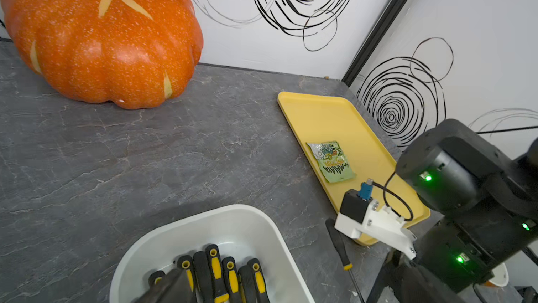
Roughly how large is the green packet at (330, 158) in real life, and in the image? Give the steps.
Real size ≈ 9.0 cm
Edge pixels: (321, 142), (342, 180)
Size in the image = √((342 − 321)² + (180 − 142)²) = 43 px
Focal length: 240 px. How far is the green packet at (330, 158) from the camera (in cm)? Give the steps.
Distance = focal length × real size ÷ size in the image = 240 × 9.0 ÷ 43 = 50.2 cm
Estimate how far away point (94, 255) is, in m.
0.25
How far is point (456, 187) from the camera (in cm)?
20.4
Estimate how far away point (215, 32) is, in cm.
55.8
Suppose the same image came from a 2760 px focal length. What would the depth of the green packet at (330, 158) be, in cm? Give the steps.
Distance = focal length × real size ÷ size in the image = 2760 × 9.0 ÷ 43 = 577.7 cm
